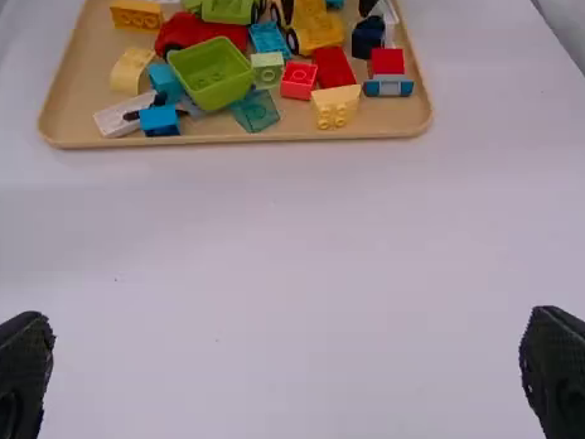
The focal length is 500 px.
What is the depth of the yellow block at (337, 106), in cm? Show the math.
Actual size ~ 4.3 cm
Opposite edges: (315, 110), (359, 104)
Size in pixels = sqrt((359 - 315)**2 + (110 - 104)**2) = 44 px
Depth = focal length * actual size / size in pixels = 500 * 4.3 / 44 = 48.9 cm
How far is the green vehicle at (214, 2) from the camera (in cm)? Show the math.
Actual size ~ 9.6 cm
Opposite edges: (182, 2), (266, 4)
Size in pixels = sqrt((266 - 182)**2 + (4 - 2)**2) = 84 px
Depth = focal length * actual size / size in pixels = 500 * 9.6 / 84 = 57.1 cm
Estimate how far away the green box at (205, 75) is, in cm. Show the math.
Actual size ~ 6.4 cm
Opposite edges: (185, 88), (241, 53)
Size in pixels = sqrt((241 - 185)**2 + (88 - 53)**2) = 66 px
Depth = focal length * actual size / size in pixels = 500 * 6.4 / 66 = 48.5 cm
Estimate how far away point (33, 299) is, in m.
0.364
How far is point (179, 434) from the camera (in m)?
0.307
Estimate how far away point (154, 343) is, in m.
0.343
